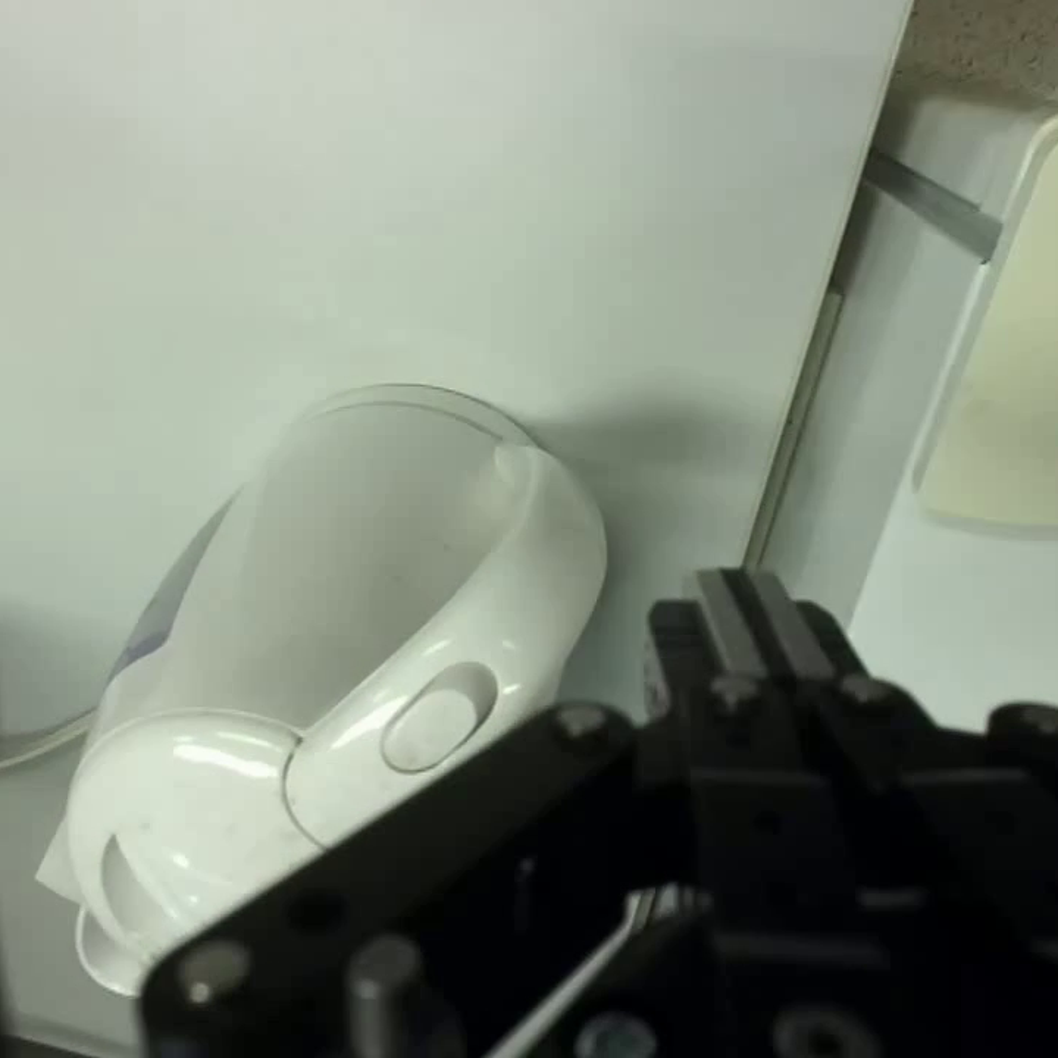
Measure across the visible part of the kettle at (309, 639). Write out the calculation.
True span ≈ 17.0 cm
Opposite edges: (65, 811), (563, 463)
Span in the image = √((563 − 65)² + (811 − 463)²) = 608 px
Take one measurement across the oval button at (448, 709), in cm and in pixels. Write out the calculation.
True span ≈ 3.3 cm
Opposite edges: (393, 767), (488, 669)
Span in the image = √((488 − 393)² + (767 − 669)²) = 136 px
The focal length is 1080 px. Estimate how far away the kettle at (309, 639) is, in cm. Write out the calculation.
Depth = focal length × true span / span in the image = 1080 × 17.0 / 608 = 30.2 cm
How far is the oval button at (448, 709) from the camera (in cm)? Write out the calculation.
Depth = focal length × true span / span in the image = 1080 × 3.3 / 136 = 26.2 cm
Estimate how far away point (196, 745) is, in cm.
26.9
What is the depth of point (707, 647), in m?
0.150
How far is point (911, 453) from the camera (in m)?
0.317
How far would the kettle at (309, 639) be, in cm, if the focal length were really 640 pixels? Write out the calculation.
Depth = focal length × true span / span in the image = 640 × 17.0 / 608 = 17.9 cm
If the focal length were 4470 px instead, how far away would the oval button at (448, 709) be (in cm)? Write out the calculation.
Depth = focal length × true span / span in the image = 4470 × 3.3 / 136 = 108.5 cm
